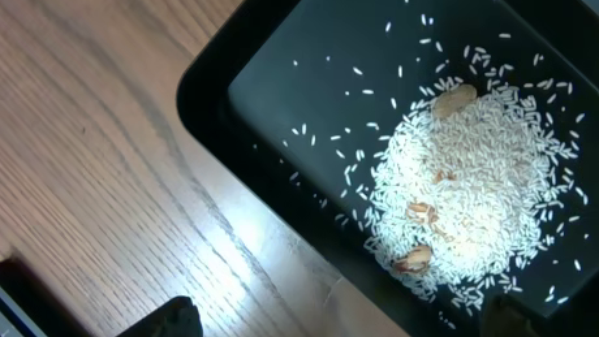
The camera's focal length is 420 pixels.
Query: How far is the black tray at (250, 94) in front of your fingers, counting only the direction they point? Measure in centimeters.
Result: 19.0 cm
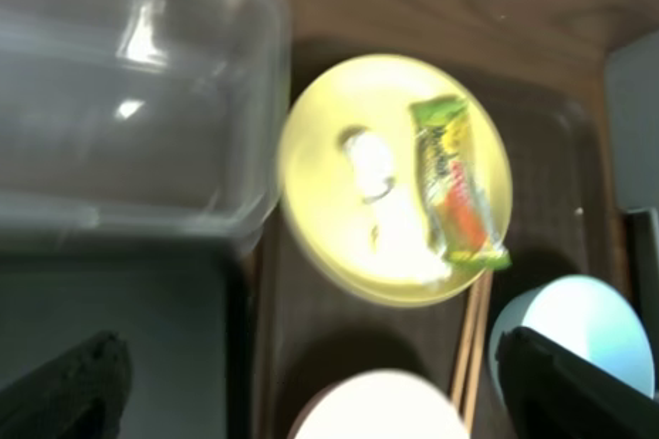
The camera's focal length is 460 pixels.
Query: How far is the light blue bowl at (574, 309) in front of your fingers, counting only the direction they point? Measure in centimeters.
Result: 20.8 cm
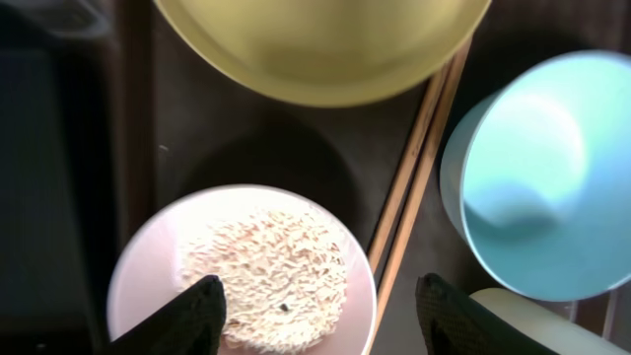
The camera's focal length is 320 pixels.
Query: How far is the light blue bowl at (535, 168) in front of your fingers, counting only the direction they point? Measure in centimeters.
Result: 11.0 cm
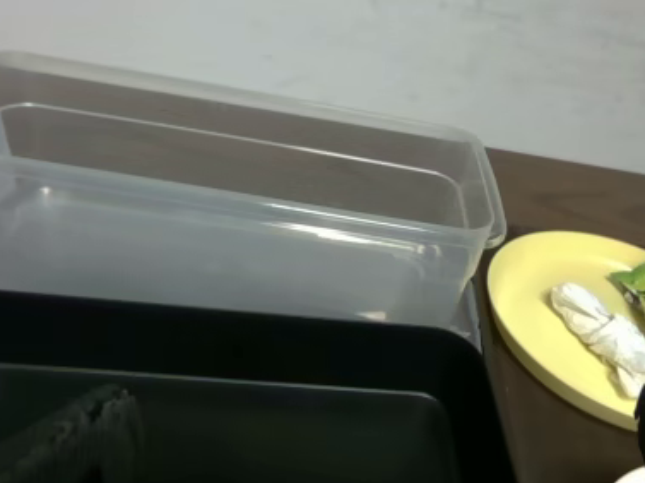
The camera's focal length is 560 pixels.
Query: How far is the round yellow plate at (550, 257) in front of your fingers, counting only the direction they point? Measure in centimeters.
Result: 29.5 cm
